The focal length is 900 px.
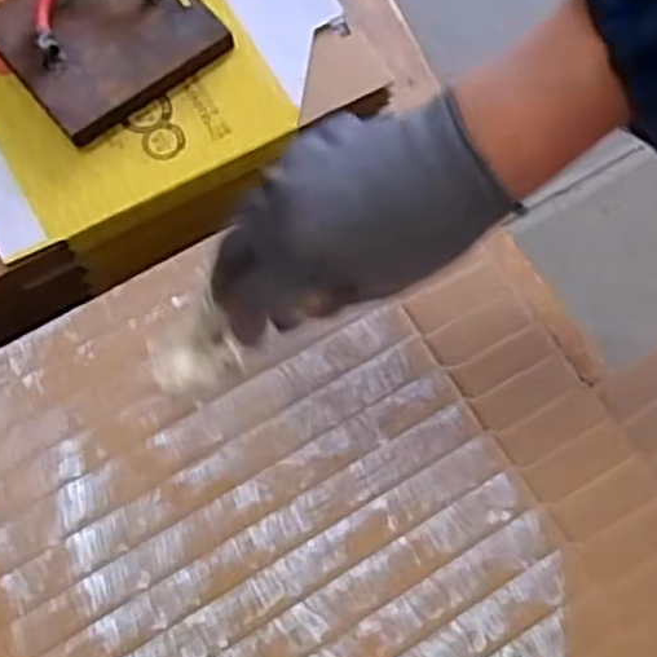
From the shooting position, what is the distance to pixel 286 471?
1.526 ft

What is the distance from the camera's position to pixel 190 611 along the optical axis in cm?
43.8

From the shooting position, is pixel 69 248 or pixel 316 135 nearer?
pixel 316 135

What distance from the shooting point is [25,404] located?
19.63 inches

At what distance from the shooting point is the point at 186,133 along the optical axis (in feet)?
3.11

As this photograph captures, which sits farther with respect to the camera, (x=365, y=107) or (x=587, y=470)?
(x=365, y=107)

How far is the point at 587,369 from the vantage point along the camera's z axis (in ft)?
1.62

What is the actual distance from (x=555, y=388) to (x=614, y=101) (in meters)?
0.18

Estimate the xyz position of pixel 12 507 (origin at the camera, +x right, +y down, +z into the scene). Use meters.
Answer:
(-0.161, 0.092, 0.473)

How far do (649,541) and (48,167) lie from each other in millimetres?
716

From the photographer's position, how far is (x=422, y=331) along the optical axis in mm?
492

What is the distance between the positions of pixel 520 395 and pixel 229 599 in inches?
7.19

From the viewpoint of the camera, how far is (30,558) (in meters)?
0.46

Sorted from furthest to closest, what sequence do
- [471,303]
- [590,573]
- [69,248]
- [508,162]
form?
1. [69,248]
2. [471,303]
3. [590,573]
4. [508,162]

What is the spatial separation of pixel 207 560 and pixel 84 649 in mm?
70

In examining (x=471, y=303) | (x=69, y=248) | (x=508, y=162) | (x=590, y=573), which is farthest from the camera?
(x=69, y=248)

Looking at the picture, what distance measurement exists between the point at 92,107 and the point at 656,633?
2.437 ft

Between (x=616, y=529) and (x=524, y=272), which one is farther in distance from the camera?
(x=524, y=272)

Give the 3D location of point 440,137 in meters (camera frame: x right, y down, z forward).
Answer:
(0.046, -0.078, 0.367)

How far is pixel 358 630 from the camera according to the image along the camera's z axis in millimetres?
430

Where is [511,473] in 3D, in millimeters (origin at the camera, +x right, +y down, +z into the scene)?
(94, 75, 455)

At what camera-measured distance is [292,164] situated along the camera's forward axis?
38.2 centimetres

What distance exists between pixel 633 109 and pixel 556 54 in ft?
0.12
